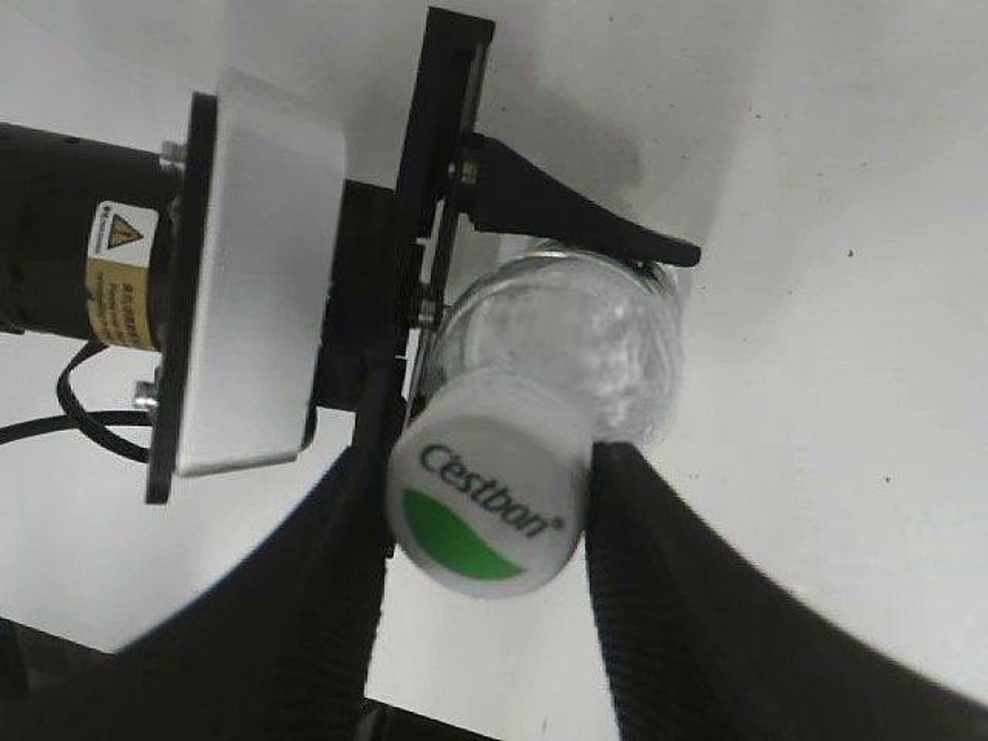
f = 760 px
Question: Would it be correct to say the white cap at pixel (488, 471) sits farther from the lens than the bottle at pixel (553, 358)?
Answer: no

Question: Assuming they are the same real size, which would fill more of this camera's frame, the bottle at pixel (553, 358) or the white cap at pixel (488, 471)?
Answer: the white cap

